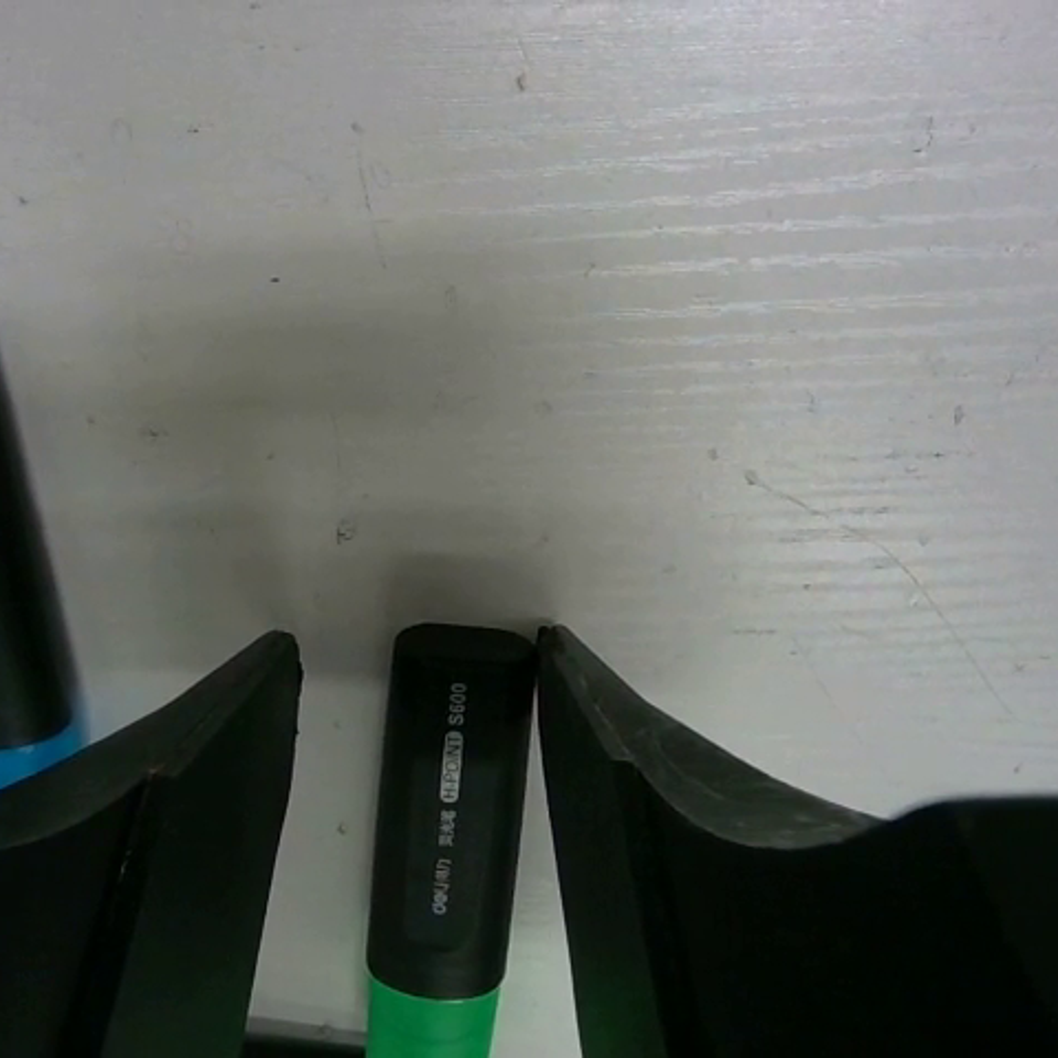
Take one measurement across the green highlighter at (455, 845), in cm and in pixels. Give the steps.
Actual size ≈ 2.6 cm
Edges: (375, 838), (517, 851)
Size in the image = √((517 − 375)² + (851 − 838)²) = 143 px
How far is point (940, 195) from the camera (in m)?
0.12
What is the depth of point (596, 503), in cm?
13.8
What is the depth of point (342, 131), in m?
0.12
